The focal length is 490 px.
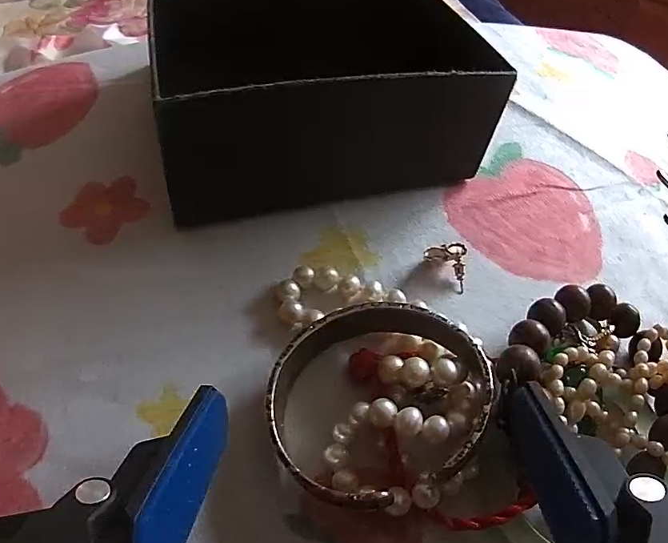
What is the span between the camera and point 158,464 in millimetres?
82

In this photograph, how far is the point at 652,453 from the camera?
0.394ft

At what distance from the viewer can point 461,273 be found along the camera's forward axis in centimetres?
17.1

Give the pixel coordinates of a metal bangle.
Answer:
(381, 409)

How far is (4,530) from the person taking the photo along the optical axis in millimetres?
63

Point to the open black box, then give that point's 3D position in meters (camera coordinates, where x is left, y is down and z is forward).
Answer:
[322, 97], at (0.004, -0.053, 0.144)

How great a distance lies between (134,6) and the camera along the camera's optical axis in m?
0.836

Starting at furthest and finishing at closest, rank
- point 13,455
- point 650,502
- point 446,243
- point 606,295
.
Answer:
point 446,243, point 606,295, point 13,455, point 650,502

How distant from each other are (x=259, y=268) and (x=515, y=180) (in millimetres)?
123

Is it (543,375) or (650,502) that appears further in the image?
(543,375)

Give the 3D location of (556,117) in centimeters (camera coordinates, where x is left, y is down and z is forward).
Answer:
(-12.5, -8.8, 25.0)

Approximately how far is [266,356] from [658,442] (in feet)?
0.413

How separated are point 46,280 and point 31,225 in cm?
3.0

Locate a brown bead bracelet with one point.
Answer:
(594,354)

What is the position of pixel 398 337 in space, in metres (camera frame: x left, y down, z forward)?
(-0.019, 0.019, 0.143)

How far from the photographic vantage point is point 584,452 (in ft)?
0.266

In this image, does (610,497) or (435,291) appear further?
(435,291)

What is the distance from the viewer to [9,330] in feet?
0.458

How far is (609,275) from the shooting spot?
184mm

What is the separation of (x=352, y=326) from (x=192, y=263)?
60 millimetres

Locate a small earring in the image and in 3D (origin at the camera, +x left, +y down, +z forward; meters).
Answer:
[450, 255], at (-0.041, -0.005, 0.170)
